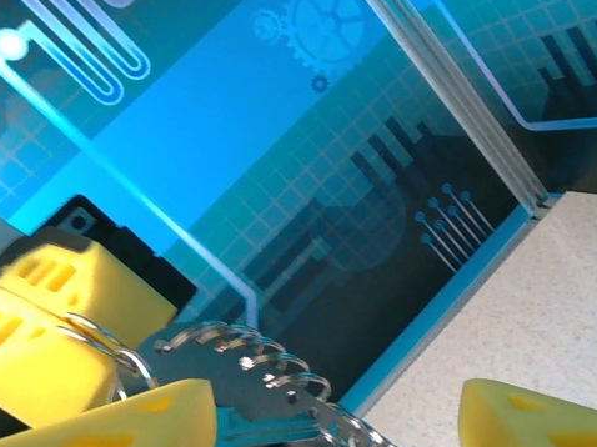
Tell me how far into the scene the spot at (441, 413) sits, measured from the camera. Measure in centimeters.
68.0 centimeters
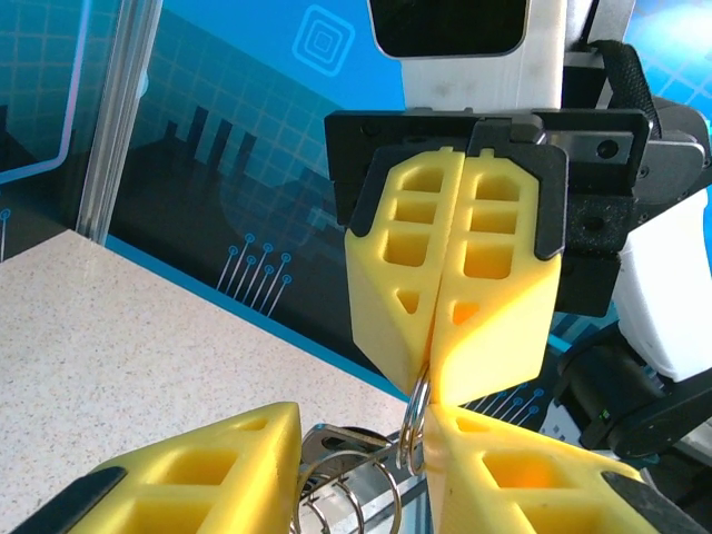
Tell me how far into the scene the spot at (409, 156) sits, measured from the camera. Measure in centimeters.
12.4 centimeters
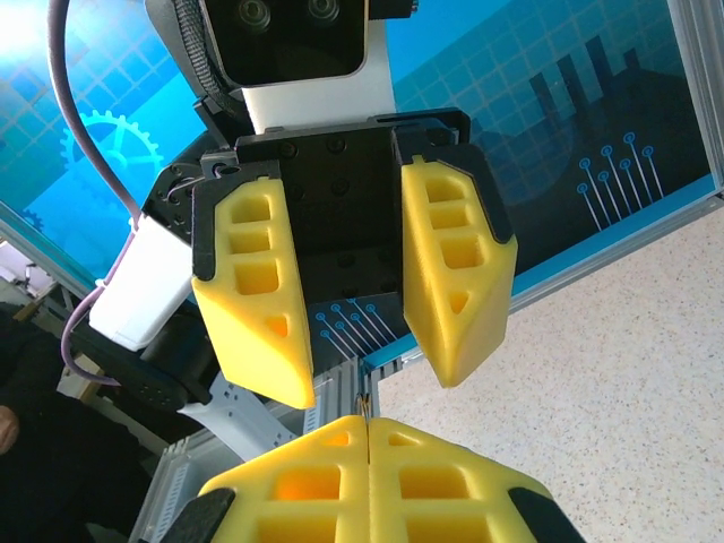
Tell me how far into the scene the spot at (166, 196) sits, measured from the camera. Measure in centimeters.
26.4 centimeters
